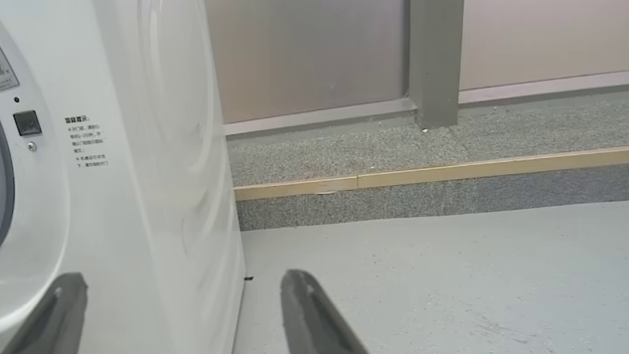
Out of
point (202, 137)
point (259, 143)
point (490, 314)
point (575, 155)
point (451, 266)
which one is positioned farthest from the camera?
point (259, 143)

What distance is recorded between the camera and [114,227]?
0.44 metres

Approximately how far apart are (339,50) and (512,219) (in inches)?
23.68

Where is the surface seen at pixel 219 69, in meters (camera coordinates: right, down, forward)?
(-0.268, -0.306, 1.384)

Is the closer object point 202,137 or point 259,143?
point 202,137

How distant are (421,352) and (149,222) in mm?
535

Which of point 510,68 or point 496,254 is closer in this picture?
point 496,254

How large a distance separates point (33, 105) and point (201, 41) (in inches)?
13.87

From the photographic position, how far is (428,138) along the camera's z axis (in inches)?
51.23

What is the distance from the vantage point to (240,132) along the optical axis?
140.9 centimetres

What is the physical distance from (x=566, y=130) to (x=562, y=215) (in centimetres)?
21.6

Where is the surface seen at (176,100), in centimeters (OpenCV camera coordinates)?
(-16.2, -9.2, 56.9)

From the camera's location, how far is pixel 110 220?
44.0 centimetres

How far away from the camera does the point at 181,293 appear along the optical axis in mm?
531

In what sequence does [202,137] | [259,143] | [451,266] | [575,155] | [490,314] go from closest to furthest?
[202,137] < [490,314] < [451,266] < [575,155] < [259,143]

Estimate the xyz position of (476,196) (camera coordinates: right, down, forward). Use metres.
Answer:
(0.338, 0.046, 1.181)

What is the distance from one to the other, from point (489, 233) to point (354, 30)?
621mm

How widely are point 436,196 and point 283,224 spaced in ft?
1.11

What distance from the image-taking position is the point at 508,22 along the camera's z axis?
4.546 ft

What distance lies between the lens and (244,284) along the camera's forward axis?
3.216 feet

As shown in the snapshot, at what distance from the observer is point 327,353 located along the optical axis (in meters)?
0.09

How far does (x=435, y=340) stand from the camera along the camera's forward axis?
0.83m

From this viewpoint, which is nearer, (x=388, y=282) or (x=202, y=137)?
(x=202, y=137)
